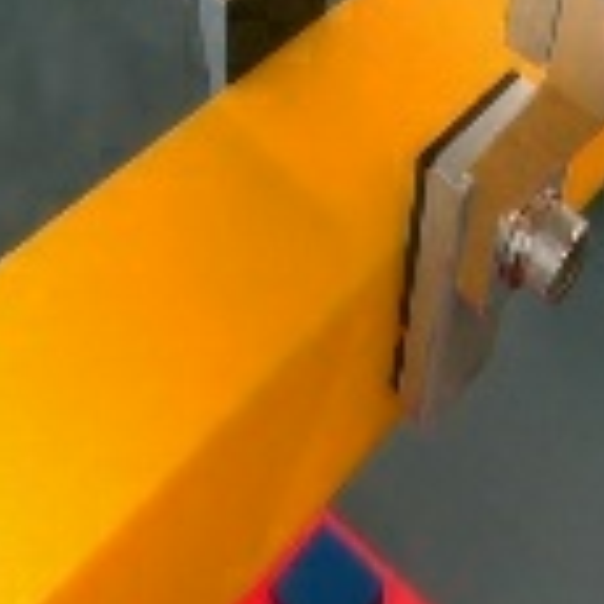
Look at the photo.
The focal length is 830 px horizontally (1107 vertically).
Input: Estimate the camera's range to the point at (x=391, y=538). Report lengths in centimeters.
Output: Maybe 42.7 cm.
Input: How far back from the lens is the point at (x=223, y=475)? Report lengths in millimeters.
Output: Close to 116 mm.
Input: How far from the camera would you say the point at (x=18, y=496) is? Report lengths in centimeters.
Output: I'd say 10.3 cm.
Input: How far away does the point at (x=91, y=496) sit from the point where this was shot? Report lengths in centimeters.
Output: 10.4 cm.
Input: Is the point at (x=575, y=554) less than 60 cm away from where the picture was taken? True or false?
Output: true
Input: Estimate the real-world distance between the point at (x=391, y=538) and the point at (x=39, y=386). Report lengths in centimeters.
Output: I'd say 33.6 cm.
